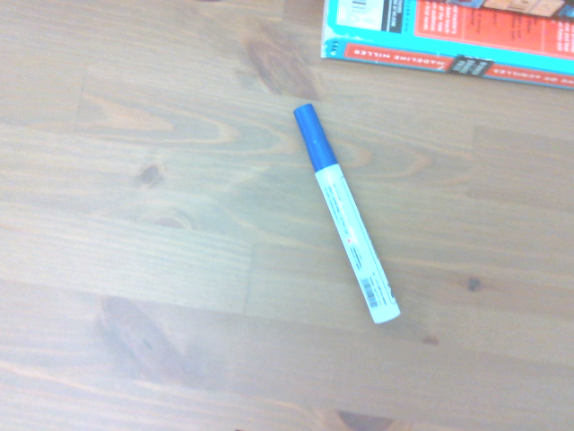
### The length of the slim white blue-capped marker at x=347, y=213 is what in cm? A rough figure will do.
about 14 cm

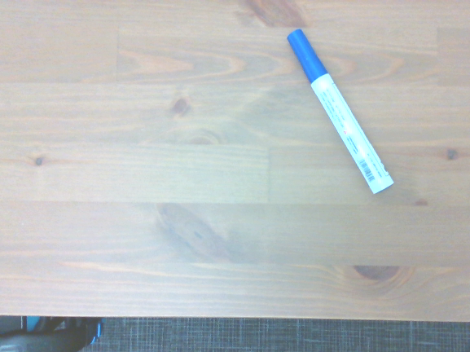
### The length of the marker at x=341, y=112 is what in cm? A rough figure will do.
about 13 cm

